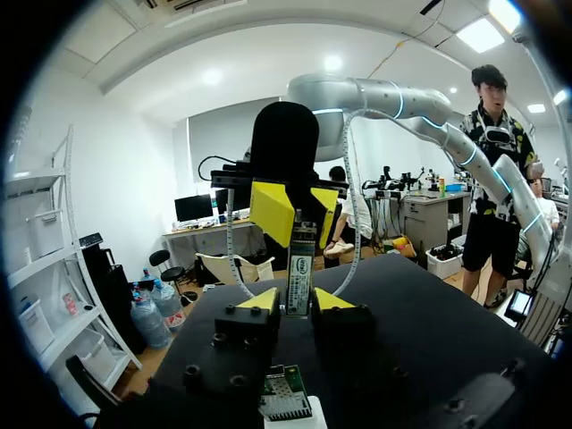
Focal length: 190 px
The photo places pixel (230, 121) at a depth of 9 feet.
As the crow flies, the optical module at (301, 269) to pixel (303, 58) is 8 feet.
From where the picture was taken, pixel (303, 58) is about 6 feet away.
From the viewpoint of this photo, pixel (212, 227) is 7 feet away.
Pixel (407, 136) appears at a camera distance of 9 feet.
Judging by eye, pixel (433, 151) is 8 feet from the camera.
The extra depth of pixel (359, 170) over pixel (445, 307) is 9 feet.
